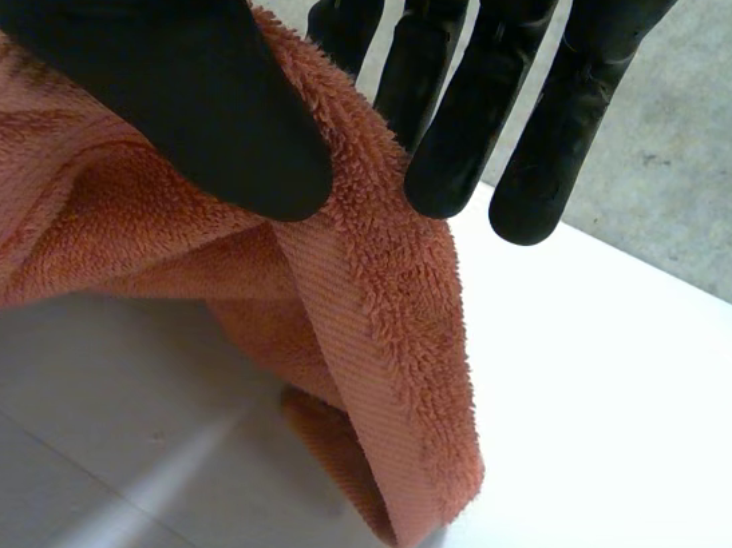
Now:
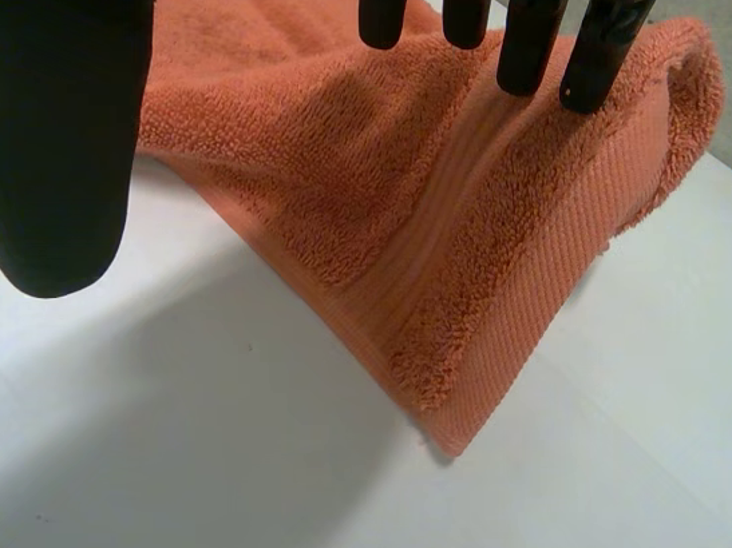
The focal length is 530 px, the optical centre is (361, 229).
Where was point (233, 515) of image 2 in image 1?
out of view
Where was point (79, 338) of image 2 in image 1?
out of view
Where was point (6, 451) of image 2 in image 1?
out of view
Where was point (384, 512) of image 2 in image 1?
out of view
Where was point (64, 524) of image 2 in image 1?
out of view
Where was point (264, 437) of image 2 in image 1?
out of view
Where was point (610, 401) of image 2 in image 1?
out of view
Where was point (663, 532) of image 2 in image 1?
out of view
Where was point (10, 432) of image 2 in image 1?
out of view
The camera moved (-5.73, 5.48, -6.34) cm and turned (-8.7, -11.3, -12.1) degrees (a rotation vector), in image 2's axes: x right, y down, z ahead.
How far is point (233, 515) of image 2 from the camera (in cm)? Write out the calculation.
In image 1: out of view, so can't triangulate
Estimated depth ≈ 13.7 cm
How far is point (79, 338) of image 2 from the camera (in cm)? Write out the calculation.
In image 1: out of view, so can't triangulate
Estimated depth ≈ 14.9 cm
